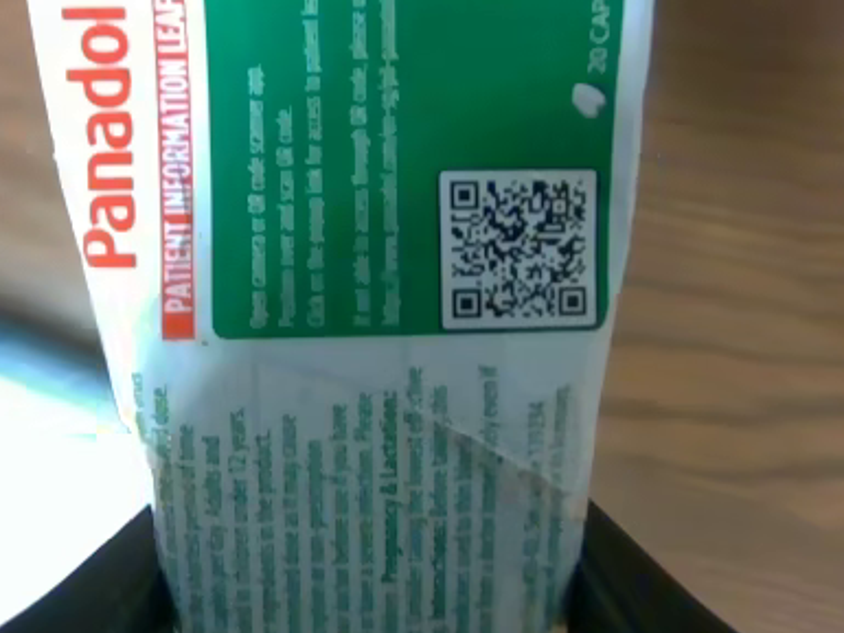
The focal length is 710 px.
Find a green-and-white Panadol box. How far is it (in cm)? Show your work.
Position in the image: (345, 44)
Opposite edges: (86, 267), (623, 267)
Size in pixels = 623 − 86 = 537 px
Physical size ≈ 4.9 cm
Depth = focal length × physical size / size in pixels = 710 × 4.9 / 537 = 6.5 cm
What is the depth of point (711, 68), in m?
0.212
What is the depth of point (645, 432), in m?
0.243
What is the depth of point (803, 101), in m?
0.210
